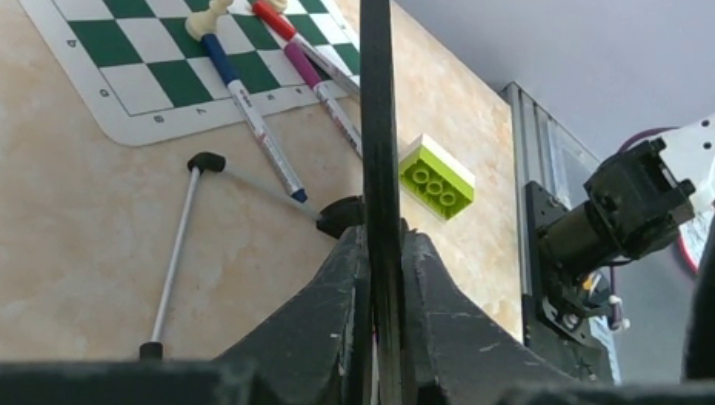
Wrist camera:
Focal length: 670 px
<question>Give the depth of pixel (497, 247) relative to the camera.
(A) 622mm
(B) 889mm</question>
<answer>A</answer>
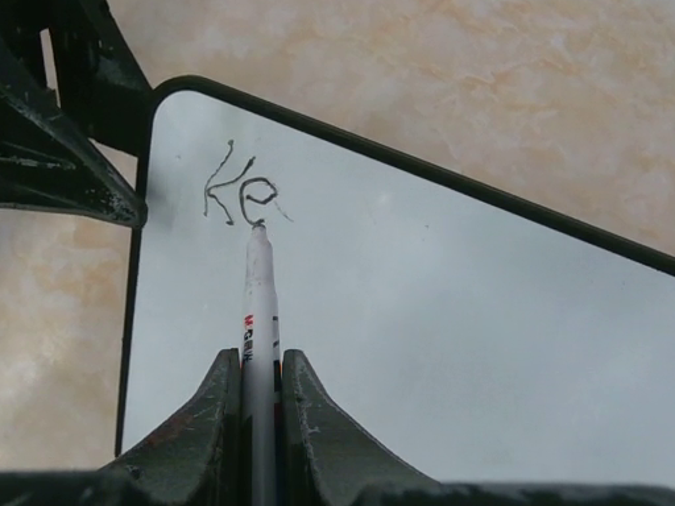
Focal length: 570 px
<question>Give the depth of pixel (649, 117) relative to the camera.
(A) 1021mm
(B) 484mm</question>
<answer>B</answer>
